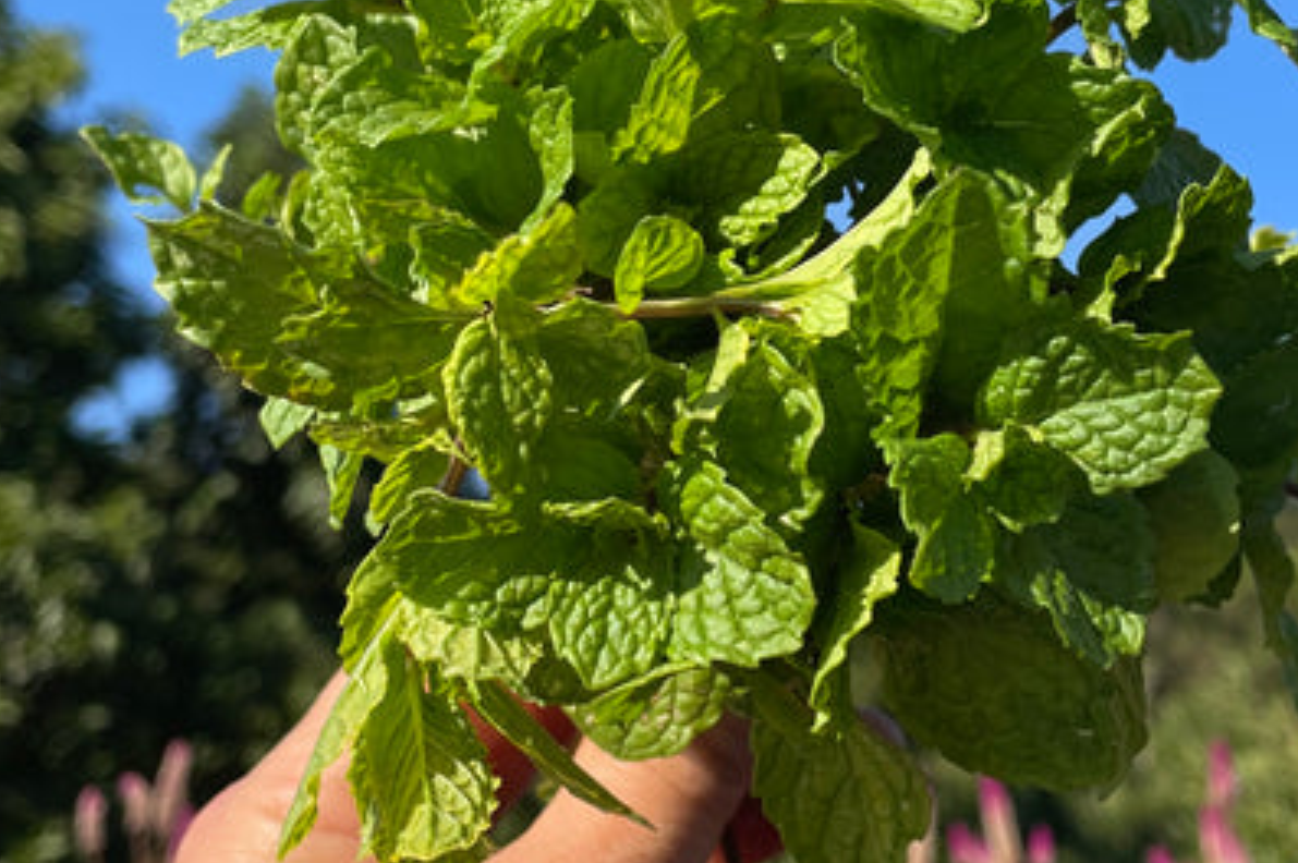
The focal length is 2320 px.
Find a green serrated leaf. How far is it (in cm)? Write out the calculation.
Location: (292, 312)
Endpoints: (152, 246), (426, 374)
Span in the image = √((426 - 152)² + (374 - 246)²) = 302 px
Physical span ≈ 4.5 cm
Depth = focal length × physical span / span in the image = 2320 × 4.5 / 302 = 34.6 cm
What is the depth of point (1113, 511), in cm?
34.9
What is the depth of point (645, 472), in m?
0.34
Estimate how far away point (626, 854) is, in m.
0.41
